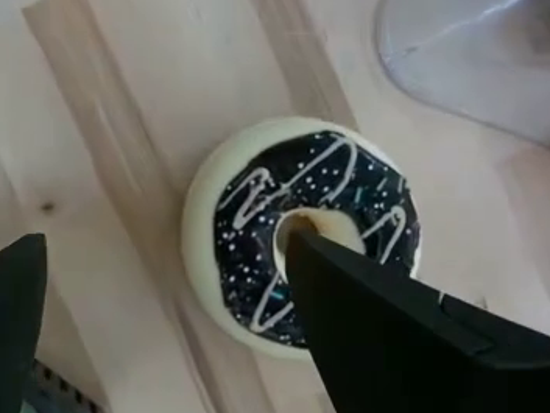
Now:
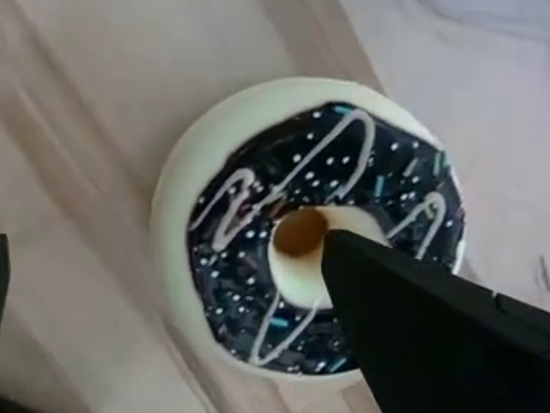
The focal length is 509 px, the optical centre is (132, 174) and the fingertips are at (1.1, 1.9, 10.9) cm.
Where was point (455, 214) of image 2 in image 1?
[413, 225]
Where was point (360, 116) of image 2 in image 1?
[347, 142]
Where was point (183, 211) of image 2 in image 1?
[214, 195]
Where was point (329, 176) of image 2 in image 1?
[323, 183]
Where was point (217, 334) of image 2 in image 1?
[227, 299]
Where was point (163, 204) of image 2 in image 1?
[197, 193]
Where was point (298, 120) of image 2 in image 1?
[304, 139]
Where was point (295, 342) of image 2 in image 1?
[288, 314]
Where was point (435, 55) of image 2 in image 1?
[401, 122]
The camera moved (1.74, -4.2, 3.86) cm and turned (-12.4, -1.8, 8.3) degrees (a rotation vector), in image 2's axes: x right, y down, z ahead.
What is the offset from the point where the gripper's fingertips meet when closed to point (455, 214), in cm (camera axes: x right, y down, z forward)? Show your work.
Same point in image 1: (413, 225)
Lens distortion: small
With the camera's turn undone = (413, 225) rotated by (12.4, 1.8, -8.3) degrees = (434, 71)
Parallax in y = 71 - 214 = -143 px
Pixels from centre = 71 - 174 = -103 px
Depth = (focal length * move down - pixels from centre * move ahead) / parallax = (509 * (-4.2) - (-103) * 3.86) / (-143) = (-2137.8 - (-397.58)) / (-143) = -1740.22 / (-143) = 12.2 cm
Right of the camera = (x - centre x) * depth / focal length = (455 - 132) * 12.2 / 509 = 7.7 cm
Down from the camera = (y - centre y) * depth / focal length = (214 - 174) * 12.2 / 509 = 1.0 cm
Offset = (right, down, depth) - fingertips = (7.7, 1.0, 12.2) - (1.1, 1.9, 10.9) = (6.6, -0.9, 1.3) cm
Between the fingers? no
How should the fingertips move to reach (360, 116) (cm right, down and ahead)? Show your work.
Same point in image 1: (347, 142)
Lens distortion: small
With the camera's turn undone = (347, 142) rotated by (12.4, 1.8, -8.3) degrees = (361, -7)
Parallax in y = -7 - 116 = -123 px
Pixels from centre = -7 - 174 = -181 px
Depth = (focal length * move down - pixels from centre * move ahead) / parallax = (509 * (-4.2) - (-181) * 3.86) / (-123) = (-2137.8 - (-698.66)) / (-123) = -1439.14 / (-123) = 11.7 cm
Right of the camera = (x - centre x) * depth / focal length = (360 - 132) * 11.7 / 509 = 5.2 cm
Down from the camera = (y - centre y) * depth / focal length = (116 - 174) * 11.7 / 509 = -1.3 cm
Offset = (right, down, depth) - fingertips = (5.2, -1.3, 11.7) - (1.1, 1.9, 10.9) = (4.1, -3.2, 0.8) cm
Between the fingers? no
